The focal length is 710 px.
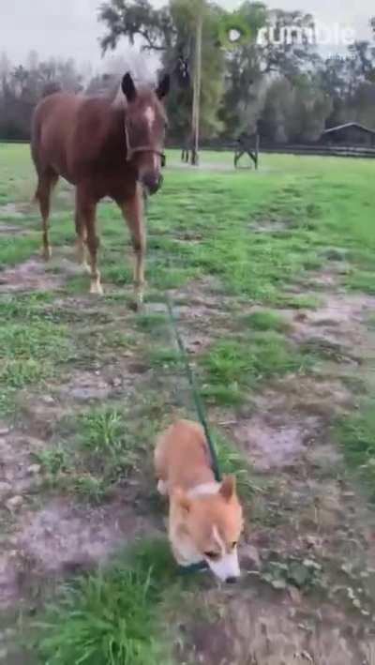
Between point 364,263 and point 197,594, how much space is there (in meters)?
4.08

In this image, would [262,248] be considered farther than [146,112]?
Yes

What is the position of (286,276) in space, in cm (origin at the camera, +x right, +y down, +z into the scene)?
(68, -39, 491)

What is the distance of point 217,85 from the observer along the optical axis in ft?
51.6

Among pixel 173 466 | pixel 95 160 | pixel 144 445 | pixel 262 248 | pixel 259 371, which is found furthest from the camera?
pixel 262 248

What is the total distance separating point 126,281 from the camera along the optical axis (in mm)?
4559

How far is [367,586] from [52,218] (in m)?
5.56

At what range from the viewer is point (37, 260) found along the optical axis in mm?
5148

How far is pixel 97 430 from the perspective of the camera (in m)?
2.59

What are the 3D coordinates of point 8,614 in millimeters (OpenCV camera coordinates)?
(-434, 685, 1727)

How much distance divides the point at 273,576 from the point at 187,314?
7.35 ft

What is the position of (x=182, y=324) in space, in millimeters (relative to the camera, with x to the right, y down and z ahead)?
(-28, -40, 3818)

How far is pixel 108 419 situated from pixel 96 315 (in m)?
1.31

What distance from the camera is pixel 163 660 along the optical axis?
160 cm

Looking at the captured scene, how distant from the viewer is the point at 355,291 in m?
4.62

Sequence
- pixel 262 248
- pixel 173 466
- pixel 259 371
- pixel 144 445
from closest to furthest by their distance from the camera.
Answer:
1. pixel 173 466
2. pixel 144 445
3. pixel 259 371
4. pixel 262 248

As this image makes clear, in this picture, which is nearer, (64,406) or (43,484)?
(43,484)

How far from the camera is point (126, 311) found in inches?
156

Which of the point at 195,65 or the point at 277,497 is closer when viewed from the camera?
the point at 277,497

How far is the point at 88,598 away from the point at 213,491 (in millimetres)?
397

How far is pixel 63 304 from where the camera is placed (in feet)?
13.5

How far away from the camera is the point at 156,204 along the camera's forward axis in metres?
8.23

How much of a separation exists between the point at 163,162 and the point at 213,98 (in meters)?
12.6
